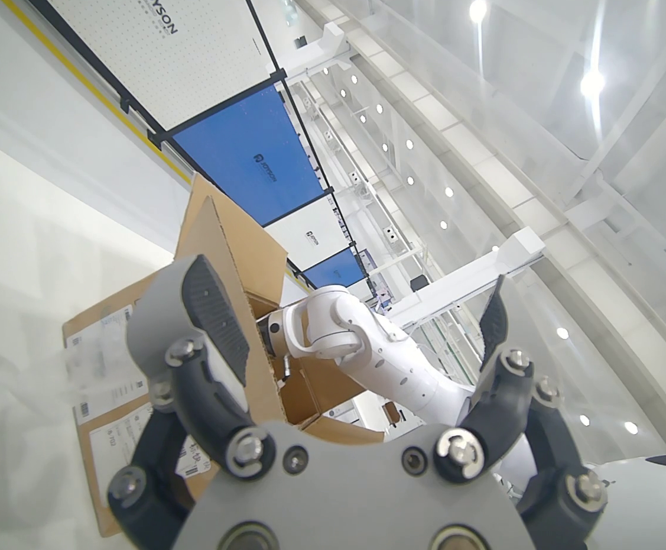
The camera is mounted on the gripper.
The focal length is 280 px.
**Question:** Need depth of point (x=593, y=386) from the camera. No need to be exact.
**Answer:** 23 feet.

**Question:** Need depth of point (x=191, y=100) from the camera. No need to be exact.
**Answer:** 7 feet.

**Question:** Need depth of point (x=111, y=139) from the camera. No need to be exact.
**Answer:** 6 feet.

